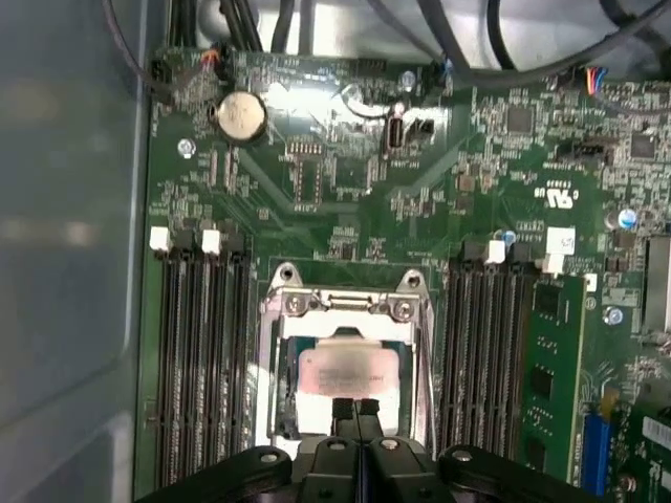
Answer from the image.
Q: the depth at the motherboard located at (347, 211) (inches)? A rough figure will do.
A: 7 inches
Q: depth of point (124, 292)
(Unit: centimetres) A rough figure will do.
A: 17 centimetres
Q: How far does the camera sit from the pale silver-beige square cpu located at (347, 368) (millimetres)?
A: 176 millimetres
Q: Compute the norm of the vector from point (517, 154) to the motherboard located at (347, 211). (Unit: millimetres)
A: 81 millimetres
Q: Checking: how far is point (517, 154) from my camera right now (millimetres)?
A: 185 millimetres
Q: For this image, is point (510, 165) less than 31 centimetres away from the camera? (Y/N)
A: Y
